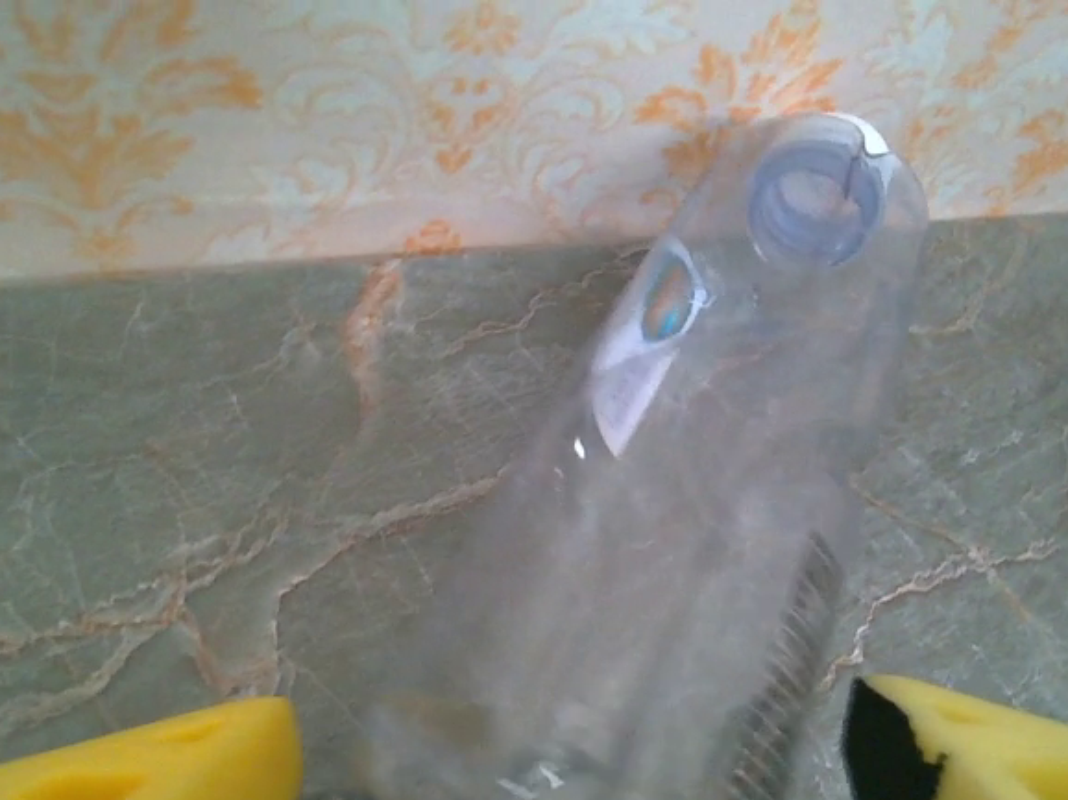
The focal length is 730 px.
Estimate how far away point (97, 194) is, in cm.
13.4
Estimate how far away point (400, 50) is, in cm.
13.2
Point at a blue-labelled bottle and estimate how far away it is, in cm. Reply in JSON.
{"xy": [588, 712], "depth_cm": 13.0}
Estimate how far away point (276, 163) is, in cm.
14.3
